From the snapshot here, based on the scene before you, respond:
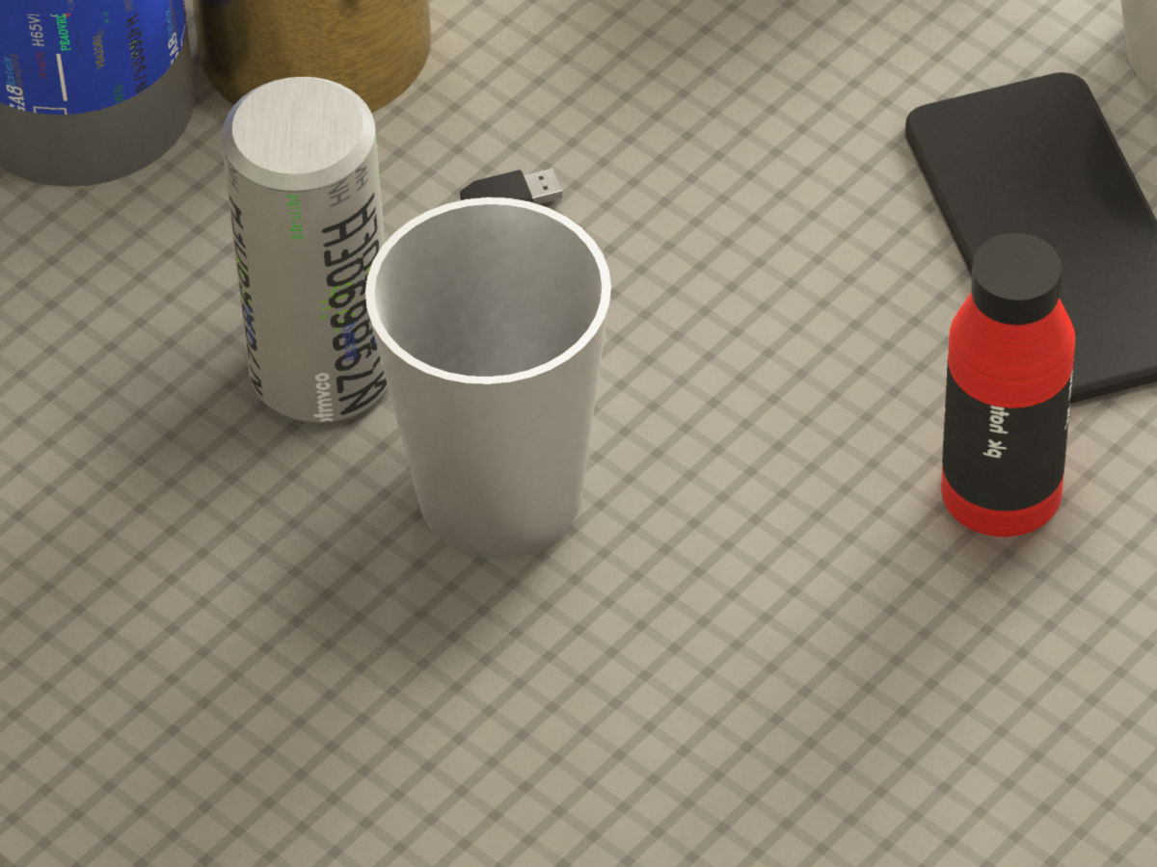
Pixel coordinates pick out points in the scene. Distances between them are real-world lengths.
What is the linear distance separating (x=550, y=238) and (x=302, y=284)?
0.090 meters

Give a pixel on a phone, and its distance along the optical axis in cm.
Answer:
(1059,197), 182.7 cm

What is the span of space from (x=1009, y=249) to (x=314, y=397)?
0.265 m

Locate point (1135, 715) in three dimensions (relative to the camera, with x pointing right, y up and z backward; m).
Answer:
(0.191, -0.097, -1.688)

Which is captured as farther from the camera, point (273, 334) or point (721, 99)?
point (721, 99)

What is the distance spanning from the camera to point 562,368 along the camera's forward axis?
5.413ft

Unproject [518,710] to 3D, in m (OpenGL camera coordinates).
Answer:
(-0.021, -0.096, -1.696)

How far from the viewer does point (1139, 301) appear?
179.4 centimetres

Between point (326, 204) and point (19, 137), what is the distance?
7.86 inches

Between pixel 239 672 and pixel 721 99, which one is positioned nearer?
pixel 239 672

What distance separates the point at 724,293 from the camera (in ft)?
5.947

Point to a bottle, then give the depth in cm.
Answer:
(1008, 390), 167.5 cm

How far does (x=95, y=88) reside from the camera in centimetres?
181.4

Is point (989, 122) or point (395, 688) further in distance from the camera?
point (989, 122)

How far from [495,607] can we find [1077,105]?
0.315 metres

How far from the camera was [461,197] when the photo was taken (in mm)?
1838

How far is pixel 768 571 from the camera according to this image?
1.731 meters

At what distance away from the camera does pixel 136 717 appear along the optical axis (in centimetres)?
169.8

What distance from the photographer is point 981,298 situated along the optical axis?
165.7 centimetres
